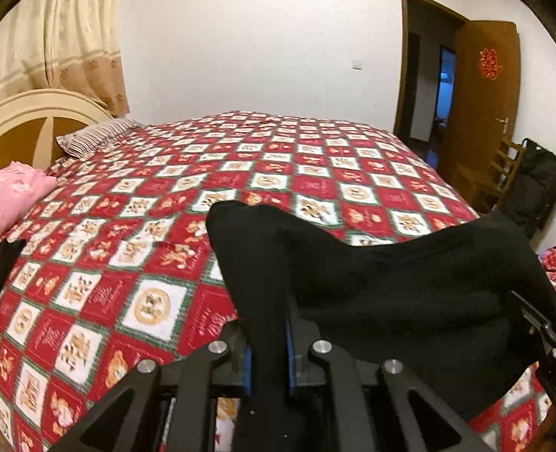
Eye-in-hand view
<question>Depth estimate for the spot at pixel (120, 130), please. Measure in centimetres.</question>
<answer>It's about 115.1 cm away.</answer>
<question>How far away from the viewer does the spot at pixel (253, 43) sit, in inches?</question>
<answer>Maybe 60.6 in.</answer>
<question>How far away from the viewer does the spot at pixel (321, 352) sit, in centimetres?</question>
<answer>Roughly 7.2 cm from the viewpoint.</answer>
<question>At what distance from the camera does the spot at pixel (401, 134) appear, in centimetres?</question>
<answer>Around 331.9 cm.</answer>
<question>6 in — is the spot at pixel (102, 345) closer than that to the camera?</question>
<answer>no</answer>
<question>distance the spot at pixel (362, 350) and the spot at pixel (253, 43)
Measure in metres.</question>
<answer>Straight line: 2.189 m.</answer>
